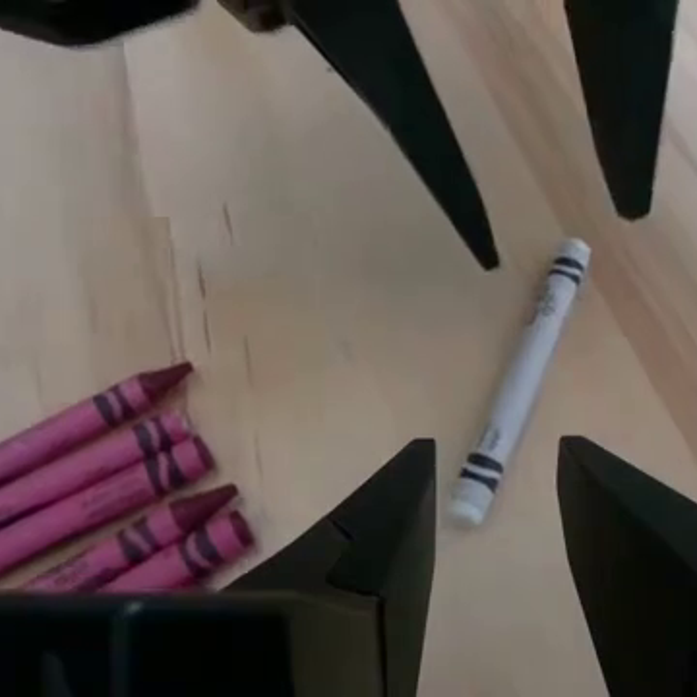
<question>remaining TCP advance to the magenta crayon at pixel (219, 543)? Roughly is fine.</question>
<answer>approximately 0.01 m</answer>
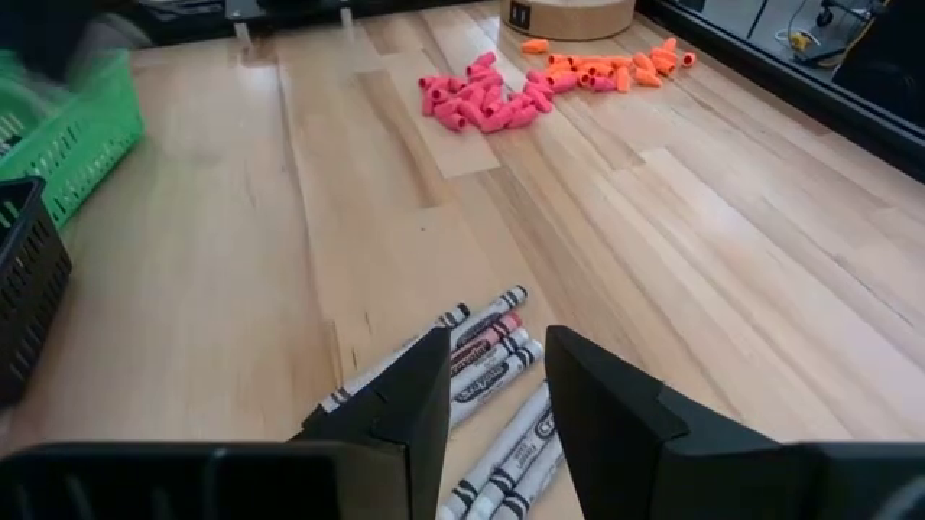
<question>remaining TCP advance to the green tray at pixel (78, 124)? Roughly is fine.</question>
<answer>approximately 0.21 m</answer>
